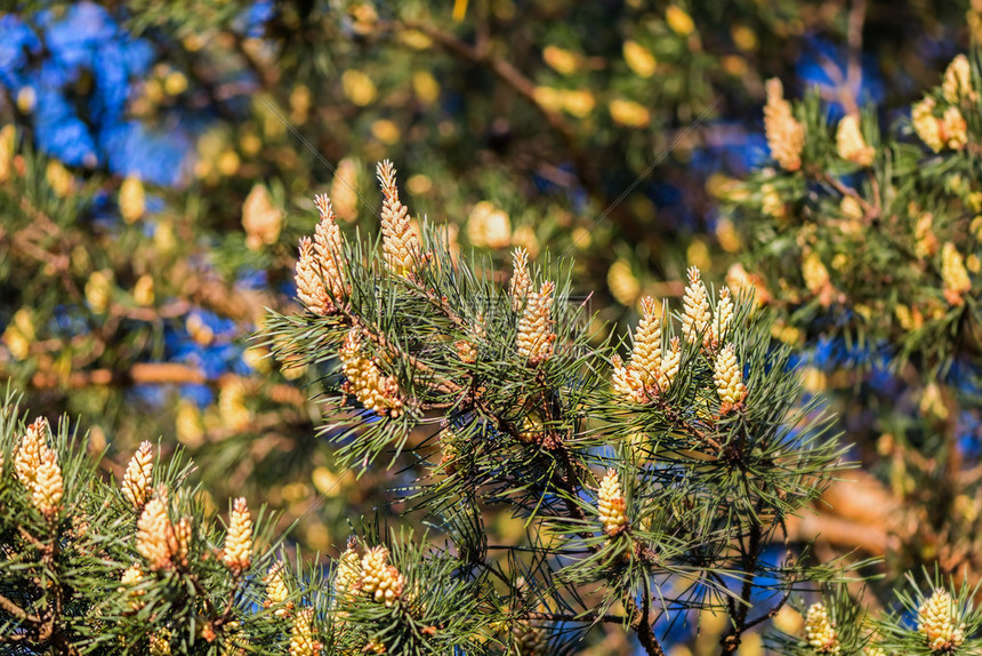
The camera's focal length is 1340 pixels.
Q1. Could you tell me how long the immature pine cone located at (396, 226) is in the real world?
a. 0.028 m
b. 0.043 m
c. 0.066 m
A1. b. 0.043 m

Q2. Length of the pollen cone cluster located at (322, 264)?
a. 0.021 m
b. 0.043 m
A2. b. 0.043 m

